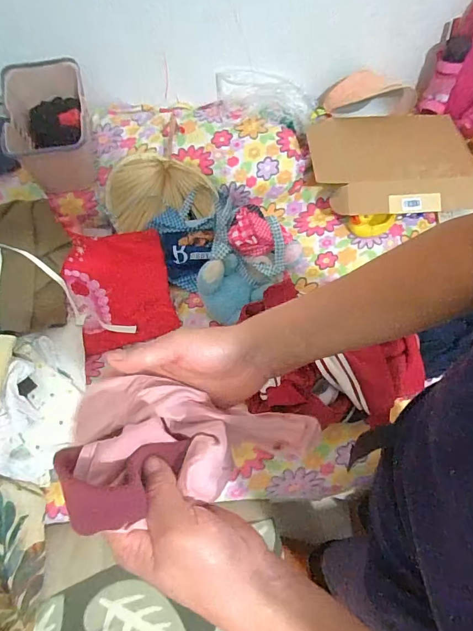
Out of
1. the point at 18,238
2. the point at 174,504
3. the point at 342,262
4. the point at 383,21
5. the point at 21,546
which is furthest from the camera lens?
the point at 383,21

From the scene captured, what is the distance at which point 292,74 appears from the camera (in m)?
1.37

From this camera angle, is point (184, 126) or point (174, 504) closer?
point (174, 504)

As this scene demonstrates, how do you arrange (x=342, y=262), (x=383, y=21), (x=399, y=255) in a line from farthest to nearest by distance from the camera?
(x=383, y=21)
(x=342, y=262)
(x=399, y=255)

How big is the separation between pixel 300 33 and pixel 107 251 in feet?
2.85

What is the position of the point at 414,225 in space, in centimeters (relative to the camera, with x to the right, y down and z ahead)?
(49.4, -24.6, 113.3)

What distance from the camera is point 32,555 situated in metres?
0.78

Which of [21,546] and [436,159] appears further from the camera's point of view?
[436,159]

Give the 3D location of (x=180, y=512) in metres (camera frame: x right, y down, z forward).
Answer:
(-0.031, 0.109, 0.219)

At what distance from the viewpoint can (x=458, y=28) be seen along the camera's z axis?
108.5 centimetres

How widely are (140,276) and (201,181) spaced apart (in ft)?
1.00

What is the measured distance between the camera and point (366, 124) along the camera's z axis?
1.20m

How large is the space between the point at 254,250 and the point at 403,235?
44.1 centimetres

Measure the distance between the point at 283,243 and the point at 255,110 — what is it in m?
0.43

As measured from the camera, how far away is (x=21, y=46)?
111.5cm

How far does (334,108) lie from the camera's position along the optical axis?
121.0cm

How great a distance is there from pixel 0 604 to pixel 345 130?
1345mm

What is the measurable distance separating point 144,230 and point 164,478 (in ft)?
3.17

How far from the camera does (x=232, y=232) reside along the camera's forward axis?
3.364 ft

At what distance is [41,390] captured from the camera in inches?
33.94

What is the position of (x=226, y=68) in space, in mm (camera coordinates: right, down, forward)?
(-27, -693, 1180)

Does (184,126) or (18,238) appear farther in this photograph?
(184,126)

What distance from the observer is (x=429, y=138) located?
119.9cm
